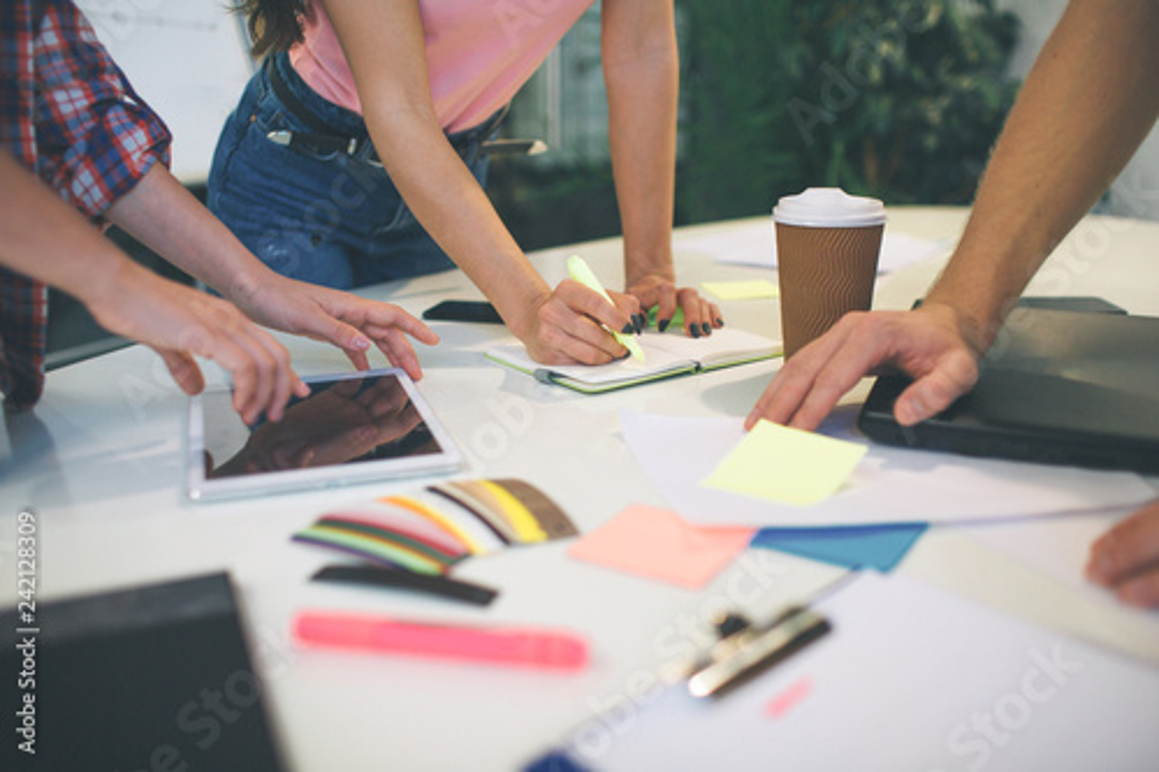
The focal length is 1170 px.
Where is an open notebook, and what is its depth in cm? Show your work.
Pixel: (654, 360)
Edge pixels: (487, 358), (780, 346)
Apparent size = √((780 − 487)² + (358 − 346)²) = 293 px
Actual size ≈ 23.6 cm
Distance = focal length × actual size / apparent size = 1170 × 23.6 / 293 = 94.2 cm
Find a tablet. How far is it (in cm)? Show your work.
Pixel: (316, 439)
Edge pixels: (186, 453), (439, 425)
Apparent size = √((439 − 186)² + (453 − 425)²) = 255 px
Actual size ≈ 16.2 cm
Distance = focal length × actual size / apparent size = 1170 × 16.2 / 255 = 74.3 cm
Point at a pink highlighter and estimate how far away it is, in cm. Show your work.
Pixel: (443, 641)
Edge pixels: (295, 627), (587, 654)
Apparent size = √((587 − 295)² + (654 − 627)²) = 293 px
Actual size ≈ 13.8 cm
Distance = focal length × actual size / apparent size = 1170 × 13.8 / 293 = 55.1 cm
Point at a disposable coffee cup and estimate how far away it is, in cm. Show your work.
Pixel: (824, 260)
Edge pixels: (791, 355), (842, 191)
Apparent size = √((842 − 791)² + (355 − 191)²) = 172 px
Actual size ≈ 12.7 cm
Distance = focal length × actual size / apparent size = 1170 × 12.7 / 172 = 86.4 cm
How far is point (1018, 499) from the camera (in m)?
0.66
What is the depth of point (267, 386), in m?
0.74
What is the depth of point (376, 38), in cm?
95.3
